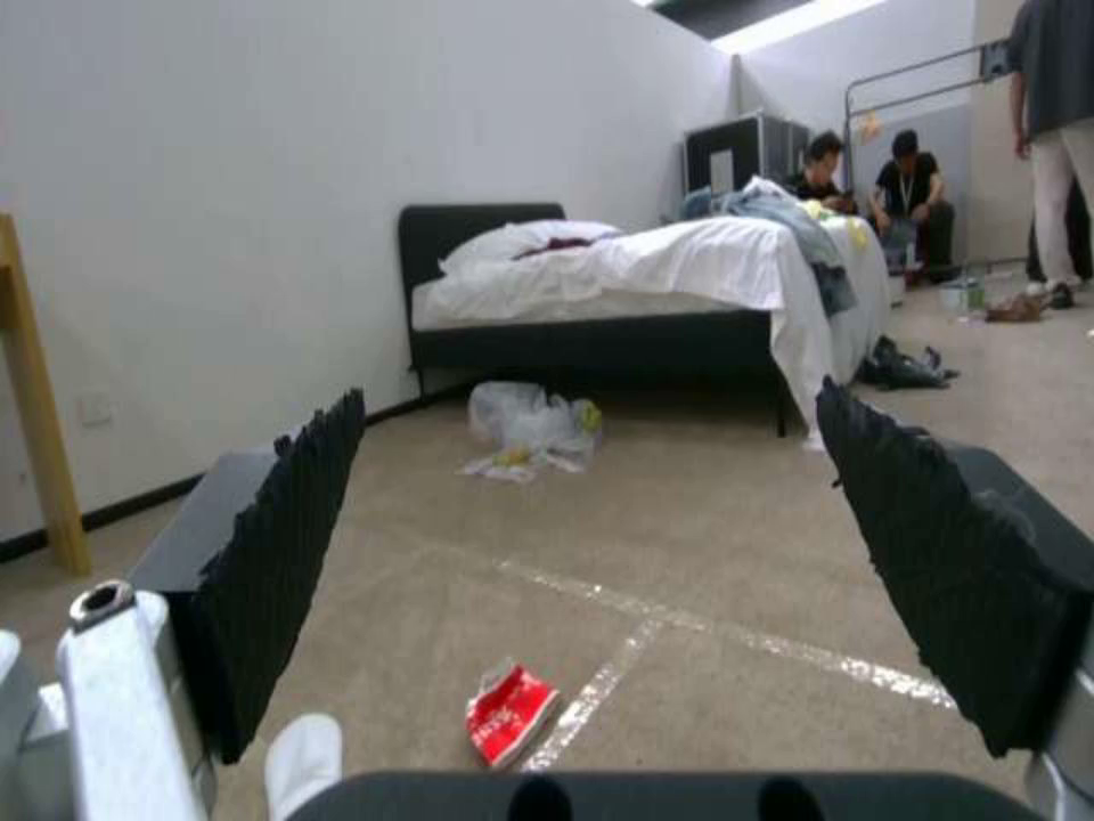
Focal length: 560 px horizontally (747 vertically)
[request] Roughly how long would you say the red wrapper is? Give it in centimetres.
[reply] 14.7 centimetres
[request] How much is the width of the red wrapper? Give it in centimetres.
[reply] 9.5 centimetres
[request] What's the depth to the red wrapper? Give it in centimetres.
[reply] 84.3 centimetres
